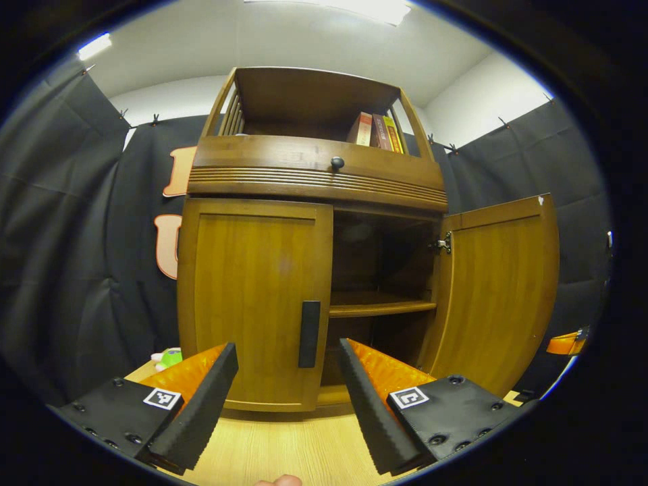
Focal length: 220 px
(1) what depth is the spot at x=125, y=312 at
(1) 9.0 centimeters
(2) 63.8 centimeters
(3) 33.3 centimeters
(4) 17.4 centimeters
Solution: (2)
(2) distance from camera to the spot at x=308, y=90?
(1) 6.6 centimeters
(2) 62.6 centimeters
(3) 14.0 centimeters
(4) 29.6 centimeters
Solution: (2)
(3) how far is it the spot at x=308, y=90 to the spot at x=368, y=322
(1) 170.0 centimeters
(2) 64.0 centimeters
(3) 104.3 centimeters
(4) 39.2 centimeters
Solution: (3)
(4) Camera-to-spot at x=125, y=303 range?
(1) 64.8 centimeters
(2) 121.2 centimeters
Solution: (1)
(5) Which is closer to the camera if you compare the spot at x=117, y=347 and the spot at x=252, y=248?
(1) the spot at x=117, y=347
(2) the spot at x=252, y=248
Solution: (2)
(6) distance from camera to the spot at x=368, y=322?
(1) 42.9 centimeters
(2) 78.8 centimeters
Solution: (2)
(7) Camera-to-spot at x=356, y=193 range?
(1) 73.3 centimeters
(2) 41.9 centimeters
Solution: (2)
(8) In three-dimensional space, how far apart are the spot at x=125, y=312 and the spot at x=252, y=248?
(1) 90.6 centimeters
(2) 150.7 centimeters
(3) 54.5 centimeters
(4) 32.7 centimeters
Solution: (1)
